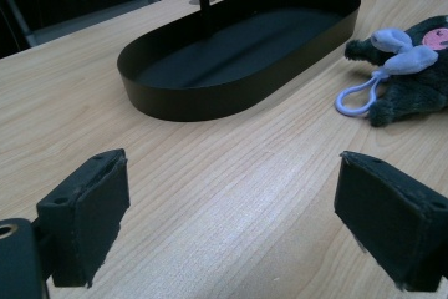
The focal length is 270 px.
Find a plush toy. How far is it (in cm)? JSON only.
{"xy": [420, 55], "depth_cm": 18.2}
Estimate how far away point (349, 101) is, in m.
0.21
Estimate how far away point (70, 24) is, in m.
1.12
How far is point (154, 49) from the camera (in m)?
0.30
